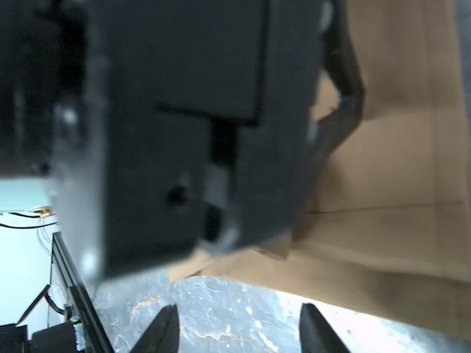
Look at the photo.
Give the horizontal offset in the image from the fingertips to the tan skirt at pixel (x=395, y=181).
Best guess: 6.4 centimeters to the right.
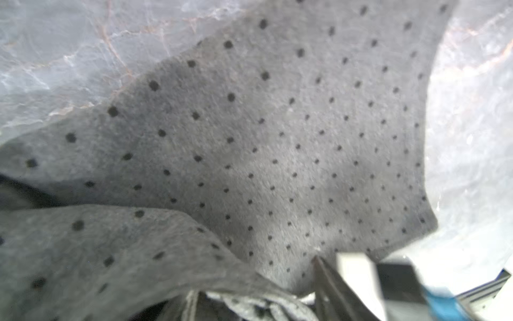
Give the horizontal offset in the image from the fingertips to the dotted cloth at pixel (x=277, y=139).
Best guess: 1.8 centimeters to the right.
